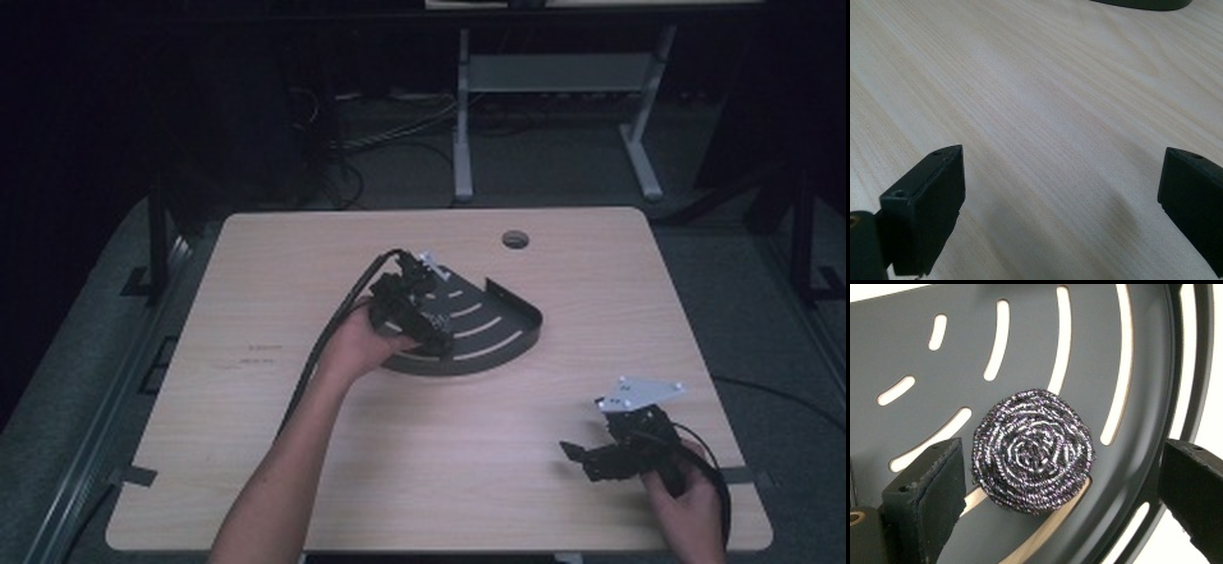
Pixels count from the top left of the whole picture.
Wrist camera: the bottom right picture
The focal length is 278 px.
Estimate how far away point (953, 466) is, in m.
0.088
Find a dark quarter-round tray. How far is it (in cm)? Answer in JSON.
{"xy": [882, 342], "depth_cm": 17.5}
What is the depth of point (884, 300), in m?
0.181
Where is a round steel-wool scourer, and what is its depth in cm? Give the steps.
Position in the image: (1033, 449)
Opposite edges: (988, 496), (1074, 411)
Size in the image = sqrt((1074 - 988)**2 + (496 - 411)**2) = 121 px
Real size ~ 5.7 cm
Distance = focal length * real size / size in the image = 278 * 5.7 / 121 = 13.1 cm
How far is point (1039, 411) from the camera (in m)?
0.128
